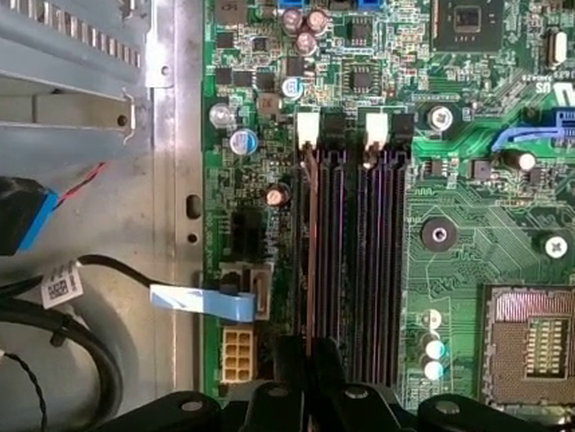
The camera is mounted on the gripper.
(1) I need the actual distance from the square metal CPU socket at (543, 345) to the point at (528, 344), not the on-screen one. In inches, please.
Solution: roughly 0.2 inches
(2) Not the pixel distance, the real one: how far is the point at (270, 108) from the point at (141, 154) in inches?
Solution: roughly 1.9 inches
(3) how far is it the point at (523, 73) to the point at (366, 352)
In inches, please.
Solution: roughly 4.2 inches
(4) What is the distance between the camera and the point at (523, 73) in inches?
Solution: roughly 6.9 inches
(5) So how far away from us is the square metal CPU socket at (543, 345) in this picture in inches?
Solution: roughly 7.4 inches
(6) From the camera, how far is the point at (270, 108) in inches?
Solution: roughly 7.0 inches
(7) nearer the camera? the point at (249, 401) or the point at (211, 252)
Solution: the point at (249, 401)
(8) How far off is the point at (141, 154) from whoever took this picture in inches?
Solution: roughly 7.2 inches
